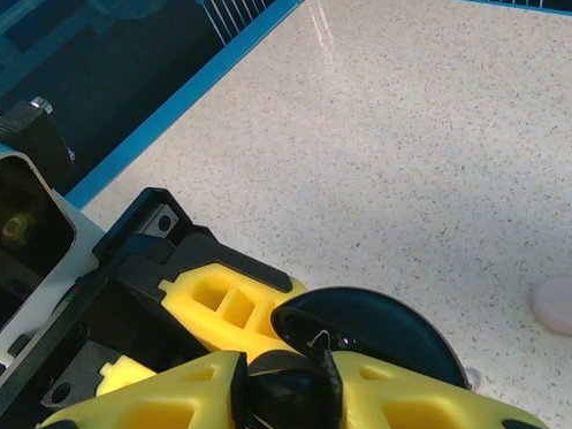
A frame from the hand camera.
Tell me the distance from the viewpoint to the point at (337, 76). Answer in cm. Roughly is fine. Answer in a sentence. Measured from the camera, the point at (337, 76) is 65cm away.
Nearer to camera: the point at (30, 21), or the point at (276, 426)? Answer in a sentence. From the camera's viewpoint, the closer of the point at (30, 21) and the point at (276, 426) is the point at (276, 426).
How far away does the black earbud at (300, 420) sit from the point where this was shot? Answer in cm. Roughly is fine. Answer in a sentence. From the lens, the black earbud at (300, 420) is about 9cm away.
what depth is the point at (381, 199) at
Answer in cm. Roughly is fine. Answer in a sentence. The point at (381, 199) appears at a camera distance of 50cm.
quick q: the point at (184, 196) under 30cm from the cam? No
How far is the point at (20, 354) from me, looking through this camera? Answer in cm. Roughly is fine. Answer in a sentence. The point at (20, 354) lies at roughly 14cm from the camera.
